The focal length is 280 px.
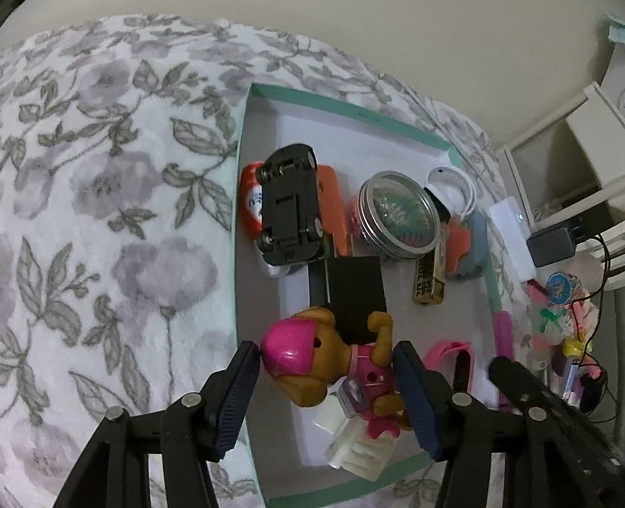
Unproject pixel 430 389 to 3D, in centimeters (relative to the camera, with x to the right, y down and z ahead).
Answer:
(3.8, 4.3, 7.5)

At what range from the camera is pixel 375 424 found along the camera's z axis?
10.2 cm

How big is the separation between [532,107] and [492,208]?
291 mm

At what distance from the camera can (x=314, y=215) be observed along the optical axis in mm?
136

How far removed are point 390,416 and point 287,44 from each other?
15.29 inches

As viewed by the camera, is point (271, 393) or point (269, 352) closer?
point (269, 352)

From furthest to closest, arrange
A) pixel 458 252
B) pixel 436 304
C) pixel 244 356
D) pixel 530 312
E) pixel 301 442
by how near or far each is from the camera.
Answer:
pixel 530 312, pixel 458 252, pixel 436 304, pixel 301 442, pixel 244 356

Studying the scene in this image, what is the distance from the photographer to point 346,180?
0.221m

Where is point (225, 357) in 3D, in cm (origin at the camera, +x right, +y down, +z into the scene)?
(-5.1, 5.9, 14.6)

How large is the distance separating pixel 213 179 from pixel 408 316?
0.579 feet

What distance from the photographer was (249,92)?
18.3 centimetres

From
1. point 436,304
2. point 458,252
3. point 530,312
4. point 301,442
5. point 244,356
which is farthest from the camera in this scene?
point 530,312

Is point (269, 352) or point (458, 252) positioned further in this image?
point (458, 252)

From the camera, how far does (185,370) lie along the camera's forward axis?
13.4 centimetres

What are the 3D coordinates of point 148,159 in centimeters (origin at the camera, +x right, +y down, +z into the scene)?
(-12.0, -7.1, 16.7)

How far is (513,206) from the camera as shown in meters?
0.296

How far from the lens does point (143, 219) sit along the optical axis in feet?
0.505

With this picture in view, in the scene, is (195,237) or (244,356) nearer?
(244,356)

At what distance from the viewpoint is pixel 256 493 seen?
0.390 ft

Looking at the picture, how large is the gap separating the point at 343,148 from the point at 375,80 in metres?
0.172

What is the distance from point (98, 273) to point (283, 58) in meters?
0.288

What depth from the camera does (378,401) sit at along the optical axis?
10.1cm

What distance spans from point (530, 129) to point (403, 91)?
0.309 metres
